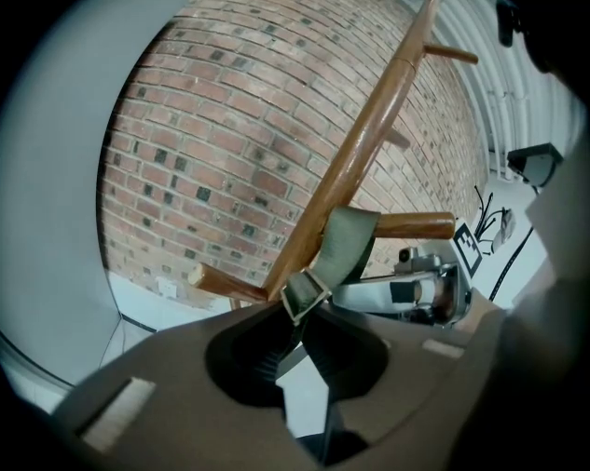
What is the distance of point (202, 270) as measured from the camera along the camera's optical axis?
0.256ft

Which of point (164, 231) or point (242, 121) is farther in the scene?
point (164, 231)

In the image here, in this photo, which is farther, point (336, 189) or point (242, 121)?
point (242, 121)

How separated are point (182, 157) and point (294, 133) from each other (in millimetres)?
338

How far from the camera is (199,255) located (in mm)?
459

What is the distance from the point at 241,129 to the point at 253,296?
0.420m

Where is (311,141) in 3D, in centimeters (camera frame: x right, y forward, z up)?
(5.2, 37.9, 28.9)

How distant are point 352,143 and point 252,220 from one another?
0.397 meters

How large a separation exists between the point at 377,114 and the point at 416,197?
0.730 metres

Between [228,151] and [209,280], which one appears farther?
[228,151]

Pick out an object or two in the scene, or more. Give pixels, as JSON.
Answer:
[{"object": "square metal buckle", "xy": [305, 294]}]

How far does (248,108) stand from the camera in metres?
0.300

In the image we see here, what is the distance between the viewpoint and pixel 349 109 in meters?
0.348

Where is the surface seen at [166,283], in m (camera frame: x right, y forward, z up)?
(-0.566, 0.473, -0.214)

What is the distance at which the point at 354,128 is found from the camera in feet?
0.331

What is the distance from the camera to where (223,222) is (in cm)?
43.1

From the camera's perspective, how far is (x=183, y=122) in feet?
0.876

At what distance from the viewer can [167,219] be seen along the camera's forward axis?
0.374 m
